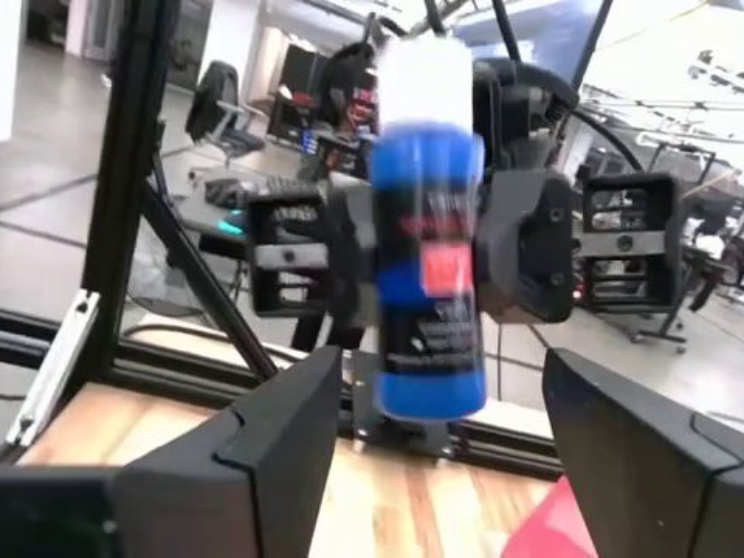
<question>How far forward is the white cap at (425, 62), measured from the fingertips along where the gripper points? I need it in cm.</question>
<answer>4.6 centimetres</answer>
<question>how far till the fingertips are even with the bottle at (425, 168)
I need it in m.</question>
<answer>0.032 metres</answer>
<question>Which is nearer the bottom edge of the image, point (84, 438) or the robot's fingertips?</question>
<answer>point (84, 438)</answer>
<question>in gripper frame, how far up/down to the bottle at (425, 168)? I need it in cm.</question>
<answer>up: 3.8 centimetres</answer>
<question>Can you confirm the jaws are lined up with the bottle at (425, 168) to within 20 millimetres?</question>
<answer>no</answer>
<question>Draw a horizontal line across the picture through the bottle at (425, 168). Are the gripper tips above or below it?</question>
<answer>below</answer>
